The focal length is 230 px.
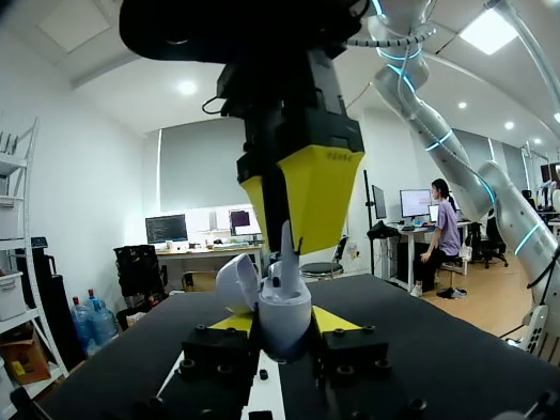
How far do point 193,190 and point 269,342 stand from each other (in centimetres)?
310.6

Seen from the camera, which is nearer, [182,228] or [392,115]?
[182,228]

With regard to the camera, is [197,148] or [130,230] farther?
[197,148]

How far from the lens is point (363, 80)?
2.200 m

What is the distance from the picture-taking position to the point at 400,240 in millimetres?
2478

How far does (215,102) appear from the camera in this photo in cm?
251.9

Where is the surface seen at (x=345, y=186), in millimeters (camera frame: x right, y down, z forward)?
(23, -8, 77)

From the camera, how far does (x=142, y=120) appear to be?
2498 mm

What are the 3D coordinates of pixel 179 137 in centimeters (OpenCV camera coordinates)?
(-149.3, -109.3, 298.7)

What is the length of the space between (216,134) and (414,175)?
300.4 cm

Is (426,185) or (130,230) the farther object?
(426,185)

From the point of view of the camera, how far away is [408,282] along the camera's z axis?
83.29 inches

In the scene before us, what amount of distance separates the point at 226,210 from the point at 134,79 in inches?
79.06

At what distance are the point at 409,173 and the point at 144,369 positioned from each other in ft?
11.842

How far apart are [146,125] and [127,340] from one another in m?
3.233

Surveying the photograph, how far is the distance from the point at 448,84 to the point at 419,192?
154.2 cm

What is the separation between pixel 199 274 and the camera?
4.267 feet

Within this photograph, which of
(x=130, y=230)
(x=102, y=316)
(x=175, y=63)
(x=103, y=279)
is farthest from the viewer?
(x=130, y=230)

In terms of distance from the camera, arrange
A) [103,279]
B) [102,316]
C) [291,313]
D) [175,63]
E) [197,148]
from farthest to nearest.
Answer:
[197,148] → [103,279] → [175,63] → [102,316] → [291,313]

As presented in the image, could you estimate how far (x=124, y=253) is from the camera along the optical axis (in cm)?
169.0

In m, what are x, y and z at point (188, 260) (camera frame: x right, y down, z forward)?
(-1.161, 0.623, 2.639)

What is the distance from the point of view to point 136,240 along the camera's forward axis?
2.636 metres

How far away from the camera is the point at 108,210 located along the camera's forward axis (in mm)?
2093
